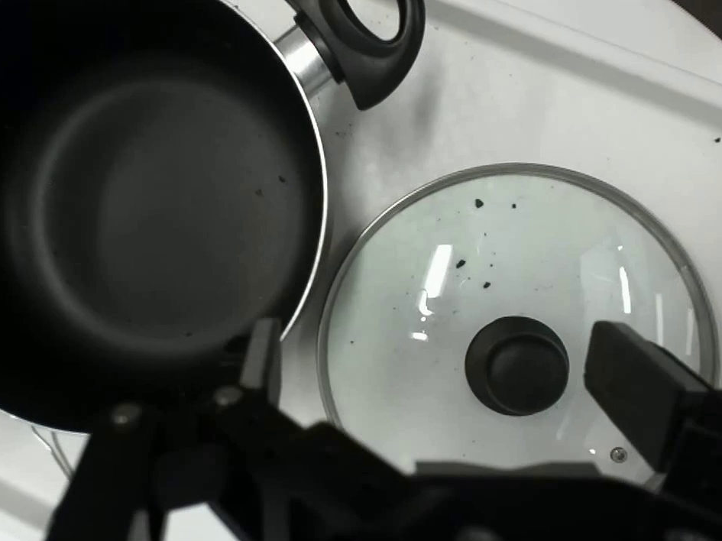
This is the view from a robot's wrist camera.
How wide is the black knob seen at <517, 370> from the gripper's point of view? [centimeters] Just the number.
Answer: 6.3
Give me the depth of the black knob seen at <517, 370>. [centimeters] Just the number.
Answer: 35.1
